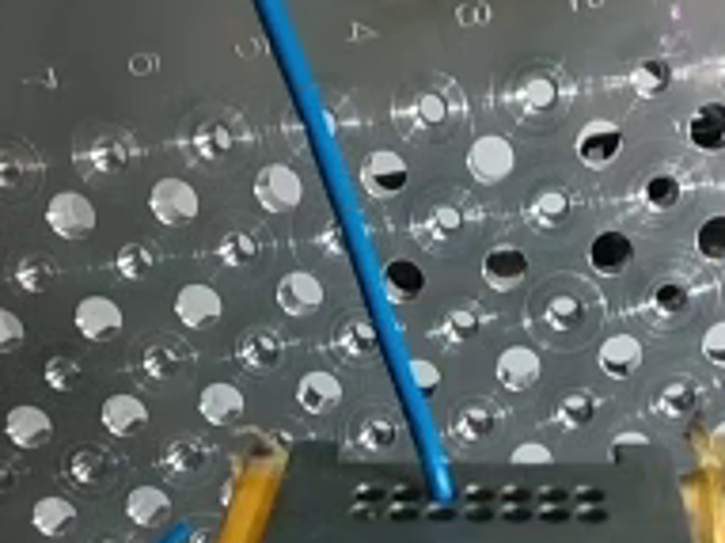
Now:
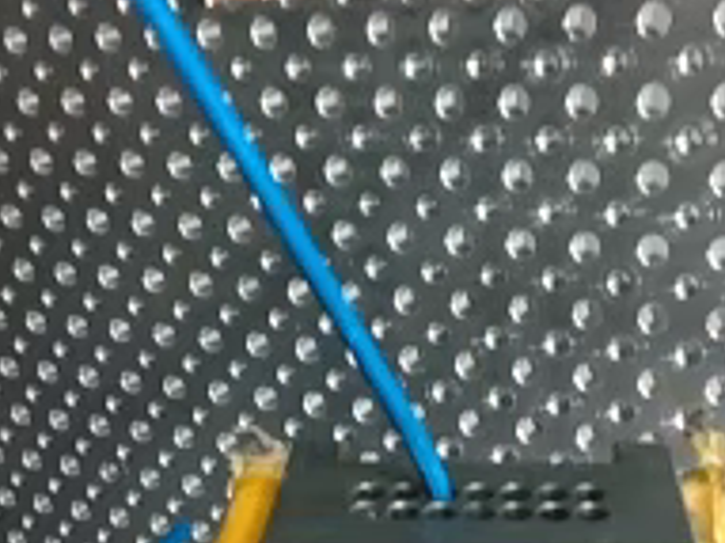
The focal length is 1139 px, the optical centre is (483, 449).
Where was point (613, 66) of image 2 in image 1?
out of view
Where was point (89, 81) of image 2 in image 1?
out of view
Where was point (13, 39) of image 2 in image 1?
out of view
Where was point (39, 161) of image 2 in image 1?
out of view
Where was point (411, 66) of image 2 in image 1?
out of view
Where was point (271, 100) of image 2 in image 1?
out of view
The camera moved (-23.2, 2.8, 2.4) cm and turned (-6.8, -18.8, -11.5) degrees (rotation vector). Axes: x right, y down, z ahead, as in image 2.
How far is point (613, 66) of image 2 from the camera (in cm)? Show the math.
Match in image 1: out of view, so can't triangulate
Depth ~ 32.2 cm
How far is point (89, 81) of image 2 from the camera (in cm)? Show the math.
Match in image 1: out of view, so can't triangulate
Depth ~ 38.0 cm
